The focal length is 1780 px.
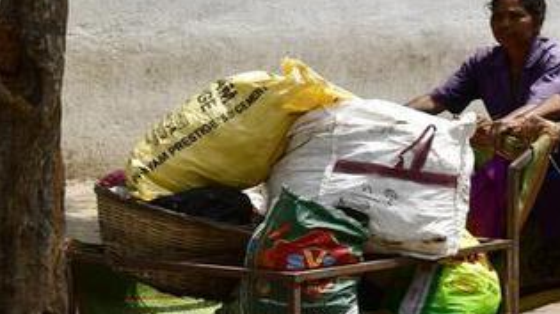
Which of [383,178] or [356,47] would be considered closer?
[383,178]

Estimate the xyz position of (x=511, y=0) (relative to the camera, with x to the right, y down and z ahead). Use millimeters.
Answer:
(894, -605, 6896)

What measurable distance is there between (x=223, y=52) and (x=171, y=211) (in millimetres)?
5073

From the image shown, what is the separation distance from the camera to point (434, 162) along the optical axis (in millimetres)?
5842

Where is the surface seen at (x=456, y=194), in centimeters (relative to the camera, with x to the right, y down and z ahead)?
(58, 12, 589)

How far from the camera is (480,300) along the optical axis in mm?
6073

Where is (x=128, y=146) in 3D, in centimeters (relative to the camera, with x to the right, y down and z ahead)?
(-90, -6, 1058)

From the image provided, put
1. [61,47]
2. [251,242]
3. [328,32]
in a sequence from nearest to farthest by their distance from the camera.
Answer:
[251,242], [61,47], [328,32]

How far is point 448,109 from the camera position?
7134 millimetres

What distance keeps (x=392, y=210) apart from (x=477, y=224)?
3.05 ft

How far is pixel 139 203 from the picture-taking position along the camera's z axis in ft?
19.1

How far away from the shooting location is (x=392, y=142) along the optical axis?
5803 millimetres

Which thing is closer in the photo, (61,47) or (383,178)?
(383,178)

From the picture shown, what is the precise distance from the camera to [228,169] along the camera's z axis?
590 cm

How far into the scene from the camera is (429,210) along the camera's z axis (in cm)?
581

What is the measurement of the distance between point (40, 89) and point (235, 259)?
166 cm

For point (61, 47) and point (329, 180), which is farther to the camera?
point (61, 47)

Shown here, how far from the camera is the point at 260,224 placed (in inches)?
226

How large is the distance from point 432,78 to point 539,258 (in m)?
4.52

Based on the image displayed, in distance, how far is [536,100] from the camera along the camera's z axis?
6791mm

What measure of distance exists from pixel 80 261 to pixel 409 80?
5628mm

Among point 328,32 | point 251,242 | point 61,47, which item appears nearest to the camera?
point 251,242

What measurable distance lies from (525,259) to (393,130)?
1525 mm
